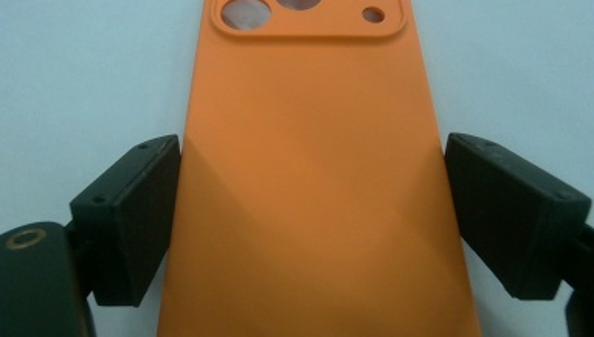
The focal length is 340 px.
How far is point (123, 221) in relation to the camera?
0.061 metres

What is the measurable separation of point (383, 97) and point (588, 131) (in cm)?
7.6

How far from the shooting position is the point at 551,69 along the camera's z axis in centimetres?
12.4

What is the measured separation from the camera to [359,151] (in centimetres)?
8.6

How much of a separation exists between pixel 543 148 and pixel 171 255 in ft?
0.385

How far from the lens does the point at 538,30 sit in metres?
0.132

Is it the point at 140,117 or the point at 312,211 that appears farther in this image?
the point at 140,117

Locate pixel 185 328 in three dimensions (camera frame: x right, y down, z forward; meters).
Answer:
(-0.024, 0.034, 0.072)

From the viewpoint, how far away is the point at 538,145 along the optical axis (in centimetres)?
11.1

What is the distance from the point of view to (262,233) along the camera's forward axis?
0.257 ft

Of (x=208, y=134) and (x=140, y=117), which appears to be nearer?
(x=208, y=134)

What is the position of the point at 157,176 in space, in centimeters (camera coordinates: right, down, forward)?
(-3.1, 0.2, 7.4)

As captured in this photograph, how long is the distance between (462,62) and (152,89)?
0.113 m

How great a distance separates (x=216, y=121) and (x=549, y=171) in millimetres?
104

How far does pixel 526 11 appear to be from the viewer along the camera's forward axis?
135mm

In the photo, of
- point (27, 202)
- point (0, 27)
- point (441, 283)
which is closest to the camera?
point (441, 283)

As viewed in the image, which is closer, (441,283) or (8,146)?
(441,283)

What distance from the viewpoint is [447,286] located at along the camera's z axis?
75mm

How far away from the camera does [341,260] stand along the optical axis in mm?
77

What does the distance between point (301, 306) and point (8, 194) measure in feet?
0.312

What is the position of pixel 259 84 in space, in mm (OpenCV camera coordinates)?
(-10, -24, 94)

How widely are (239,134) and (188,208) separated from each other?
0.075 ft

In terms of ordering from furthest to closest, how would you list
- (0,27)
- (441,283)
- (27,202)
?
(0,27) → (27,202) → (441,283)
